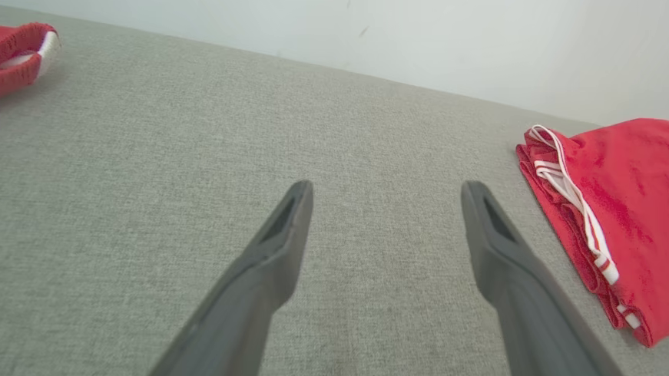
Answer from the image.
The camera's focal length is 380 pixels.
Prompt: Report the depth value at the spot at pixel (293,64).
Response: 39.5 cm.

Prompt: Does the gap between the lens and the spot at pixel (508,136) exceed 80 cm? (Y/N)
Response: N.

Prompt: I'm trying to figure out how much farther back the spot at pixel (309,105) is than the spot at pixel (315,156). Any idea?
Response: 5.2 cm.

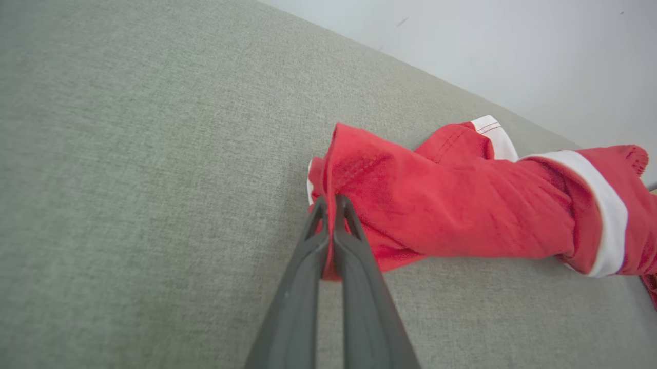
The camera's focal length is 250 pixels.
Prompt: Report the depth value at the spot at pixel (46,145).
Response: 10.0 cm.

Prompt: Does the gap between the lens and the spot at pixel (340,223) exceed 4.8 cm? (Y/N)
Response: Y.

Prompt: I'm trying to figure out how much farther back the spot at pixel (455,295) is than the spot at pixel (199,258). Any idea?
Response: 3.6 cm.

